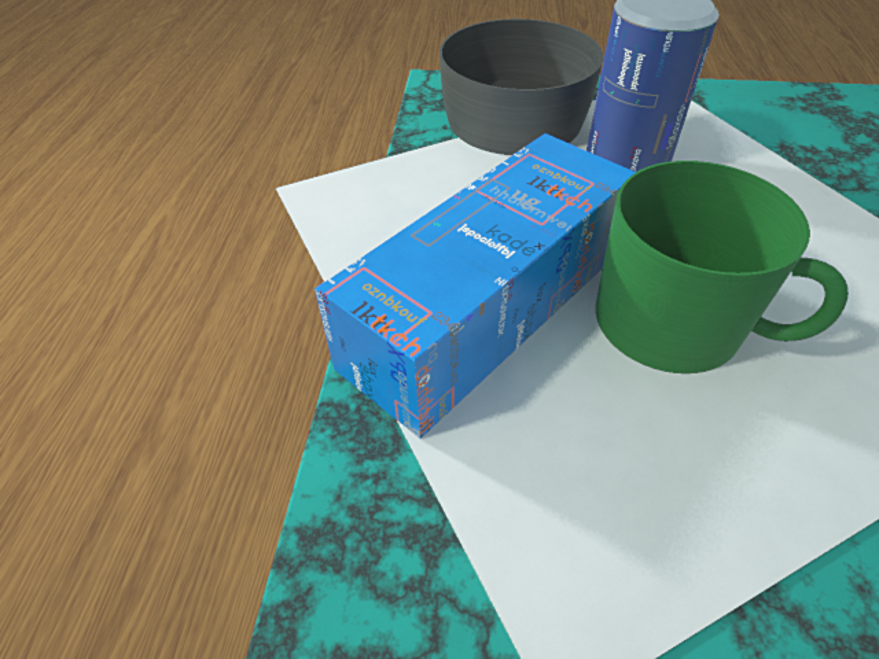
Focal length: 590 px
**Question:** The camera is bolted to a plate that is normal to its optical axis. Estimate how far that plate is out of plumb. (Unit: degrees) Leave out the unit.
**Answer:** 49

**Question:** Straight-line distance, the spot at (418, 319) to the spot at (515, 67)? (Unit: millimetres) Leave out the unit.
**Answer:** 375

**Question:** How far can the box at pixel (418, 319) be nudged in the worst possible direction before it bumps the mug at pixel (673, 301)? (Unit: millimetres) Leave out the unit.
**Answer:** 6

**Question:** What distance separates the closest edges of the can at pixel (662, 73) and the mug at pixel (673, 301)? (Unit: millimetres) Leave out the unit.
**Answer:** 86

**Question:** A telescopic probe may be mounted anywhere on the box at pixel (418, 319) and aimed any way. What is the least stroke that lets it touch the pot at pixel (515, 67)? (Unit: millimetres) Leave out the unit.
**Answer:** 72

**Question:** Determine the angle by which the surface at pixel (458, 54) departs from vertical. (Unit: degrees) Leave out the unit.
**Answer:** 4

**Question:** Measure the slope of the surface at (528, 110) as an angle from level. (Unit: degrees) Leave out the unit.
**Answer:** 86

